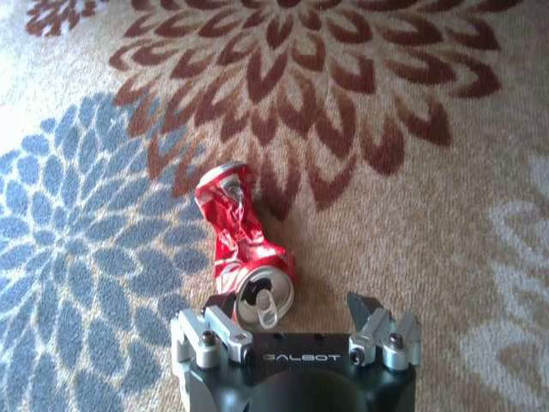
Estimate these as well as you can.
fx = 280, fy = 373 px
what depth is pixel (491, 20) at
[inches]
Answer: 12.5in.
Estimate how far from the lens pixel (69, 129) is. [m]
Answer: 0.386m.
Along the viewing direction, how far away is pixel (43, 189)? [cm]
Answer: 35.4cm.
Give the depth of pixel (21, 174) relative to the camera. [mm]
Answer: 371mm.
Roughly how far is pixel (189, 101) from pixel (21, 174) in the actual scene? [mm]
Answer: 239mm.
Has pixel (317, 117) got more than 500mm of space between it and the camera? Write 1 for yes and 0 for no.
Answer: 0
